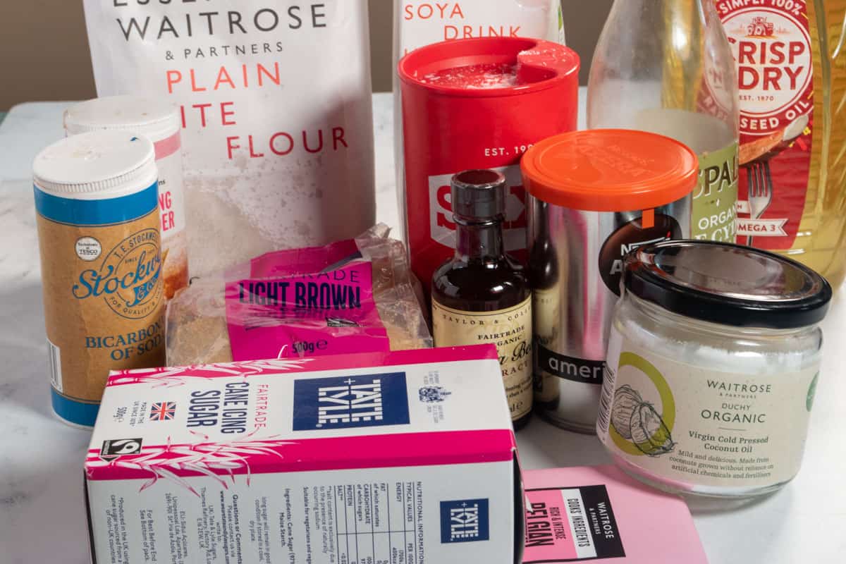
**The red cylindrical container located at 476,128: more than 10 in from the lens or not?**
Yes

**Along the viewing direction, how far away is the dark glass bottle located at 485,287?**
The estimated depth of the dark glass bottle located at 485,287 from the camera is 25.2 in.

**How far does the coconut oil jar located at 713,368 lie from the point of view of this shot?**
The distance from the camera to the coconut oil jar located at 713,368 comes out to 23.2 in.

